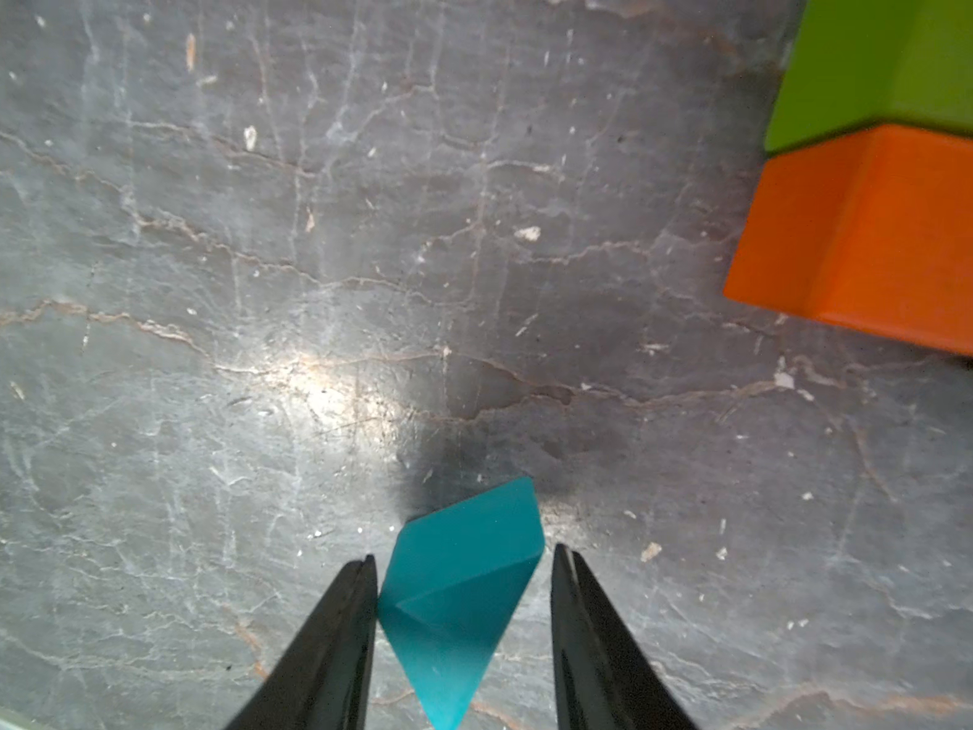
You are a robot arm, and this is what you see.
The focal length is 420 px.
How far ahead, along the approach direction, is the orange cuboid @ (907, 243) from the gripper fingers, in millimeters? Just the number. 9
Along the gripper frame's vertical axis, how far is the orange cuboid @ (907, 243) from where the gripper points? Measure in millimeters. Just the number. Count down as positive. -73
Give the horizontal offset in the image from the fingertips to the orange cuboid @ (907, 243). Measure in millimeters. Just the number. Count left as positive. -71
